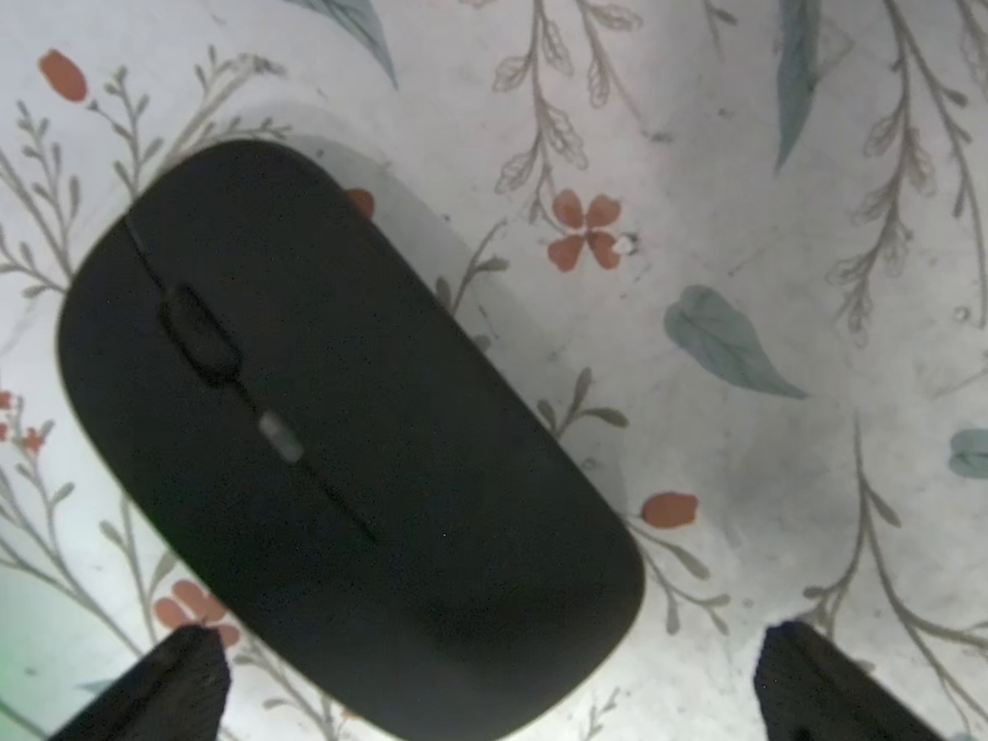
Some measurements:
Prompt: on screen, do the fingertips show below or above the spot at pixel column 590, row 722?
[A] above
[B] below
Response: A

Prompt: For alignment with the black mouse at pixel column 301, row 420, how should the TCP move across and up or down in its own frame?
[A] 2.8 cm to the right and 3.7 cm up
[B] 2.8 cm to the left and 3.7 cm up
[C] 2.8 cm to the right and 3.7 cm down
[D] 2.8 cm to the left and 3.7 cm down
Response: B

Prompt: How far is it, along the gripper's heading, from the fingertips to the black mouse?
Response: 0.9 cm.

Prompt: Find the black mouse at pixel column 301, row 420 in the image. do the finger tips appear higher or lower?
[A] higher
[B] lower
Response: B

